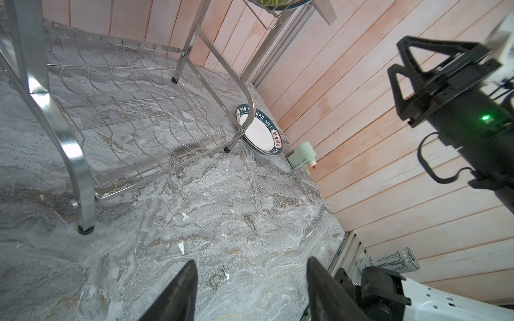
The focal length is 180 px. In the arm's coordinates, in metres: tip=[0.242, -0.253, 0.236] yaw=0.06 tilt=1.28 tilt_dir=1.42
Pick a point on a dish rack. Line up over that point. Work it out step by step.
Dish rack: at (39, 91)
Where the gripper would land: (147, 315)
Error right in the picture ≈ -0.156 m
Error up in the picture ≈ 0.110 m
Picture right, in the arm's axes = (cos(yaw), sin(yaw)) = (cos(0.06), sin(0.06)) = (0.998, 0.060)
Picture up, in the arm's axes = (-sin(yaw), cos(yaw)) = (-0.060, 0.998)
Move = error right · picture right + error up · picture up = -0.156 · (0.998, 0.060) + 0.110 · (-0.060, 0.998) = (-0.162, 0.100) m
New position = tip + move = (0.242, -0.253) + (-0.162, 0.100) = (0.080, -0.153) m
Distance to move = √((-0.162)² + 0.100²) = 0.190 m
Lined up before moving (within 0.02 m)? 0.190 ≥ 0.02, so no
